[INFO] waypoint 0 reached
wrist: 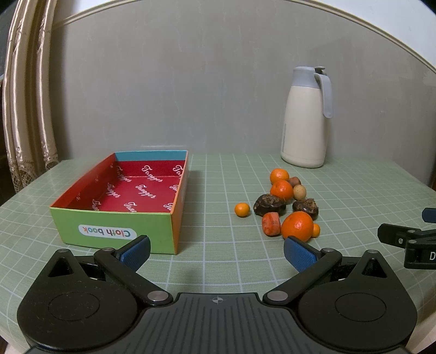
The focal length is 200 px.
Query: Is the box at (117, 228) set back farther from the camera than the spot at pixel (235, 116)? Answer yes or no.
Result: no
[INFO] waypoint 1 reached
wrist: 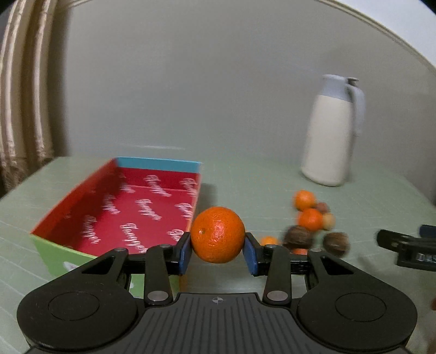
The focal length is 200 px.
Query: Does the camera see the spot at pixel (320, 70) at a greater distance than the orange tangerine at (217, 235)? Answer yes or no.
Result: yes
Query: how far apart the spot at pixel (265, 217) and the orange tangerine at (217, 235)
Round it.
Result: 0.21 m
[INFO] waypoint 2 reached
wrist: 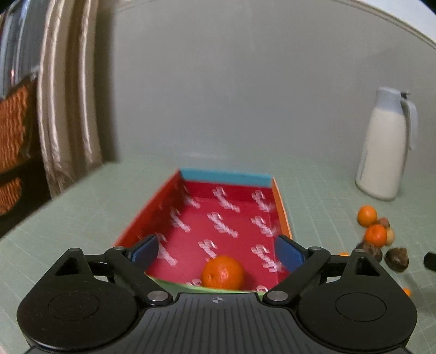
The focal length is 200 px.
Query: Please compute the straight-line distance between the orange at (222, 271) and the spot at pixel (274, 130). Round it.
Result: 0.41 m
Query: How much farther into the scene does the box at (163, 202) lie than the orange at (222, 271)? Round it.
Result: 0.12 m
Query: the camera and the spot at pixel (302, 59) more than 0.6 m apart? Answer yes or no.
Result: no
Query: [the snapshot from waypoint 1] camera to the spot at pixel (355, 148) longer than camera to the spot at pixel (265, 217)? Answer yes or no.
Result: yes
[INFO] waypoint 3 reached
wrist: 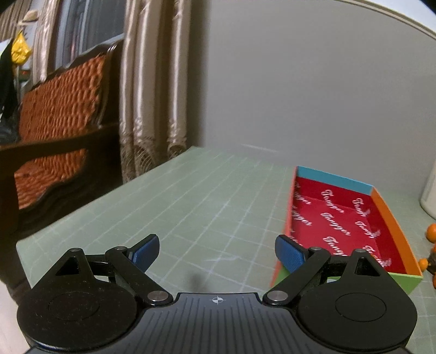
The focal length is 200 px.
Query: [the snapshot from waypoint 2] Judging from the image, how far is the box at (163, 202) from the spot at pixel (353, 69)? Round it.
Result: 0.55 m
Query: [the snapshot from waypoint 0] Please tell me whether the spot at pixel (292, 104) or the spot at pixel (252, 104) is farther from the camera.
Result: the spot at pixel (252, 104)
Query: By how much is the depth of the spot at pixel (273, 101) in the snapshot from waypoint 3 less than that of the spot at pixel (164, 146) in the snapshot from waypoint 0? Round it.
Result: 0.09 m
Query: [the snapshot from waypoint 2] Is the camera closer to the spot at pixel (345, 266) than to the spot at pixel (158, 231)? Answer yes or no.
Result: yes
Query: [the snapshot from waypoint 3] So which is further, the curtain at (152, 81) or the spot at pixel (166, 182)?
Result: the curtain at (152, 81)
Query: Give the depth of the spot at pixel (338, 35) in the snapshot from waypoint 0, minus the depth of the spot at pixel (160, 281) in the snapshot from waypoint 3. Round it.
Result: 0.25 m
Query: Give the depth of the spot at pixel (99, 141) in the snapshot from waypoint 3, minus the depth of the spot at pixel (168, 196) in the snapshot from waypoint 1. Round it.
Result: 0.24 m
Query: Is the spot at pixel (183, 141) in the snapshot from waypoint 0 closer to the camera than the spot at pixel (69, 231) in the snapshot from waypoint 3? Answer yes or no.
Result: no
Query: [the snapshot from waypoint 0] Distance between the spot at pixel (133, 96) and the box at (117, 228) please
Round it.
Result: 0.49 m
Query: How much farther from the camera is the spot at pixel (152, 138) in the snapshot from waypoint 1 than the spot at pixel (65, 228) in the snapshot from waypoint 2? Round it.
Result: 0.27 m
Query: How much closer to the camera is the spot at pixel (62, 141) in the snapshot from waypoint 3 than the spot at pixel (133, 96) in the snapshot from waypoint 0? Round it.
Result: 0.11 m
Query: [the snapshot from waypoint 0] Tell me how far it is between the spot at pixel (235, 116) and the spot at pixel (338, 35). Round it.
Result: 0.47 m
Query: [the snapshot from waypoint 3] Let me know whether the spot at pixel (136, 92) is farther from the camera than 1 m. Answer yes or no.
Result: no
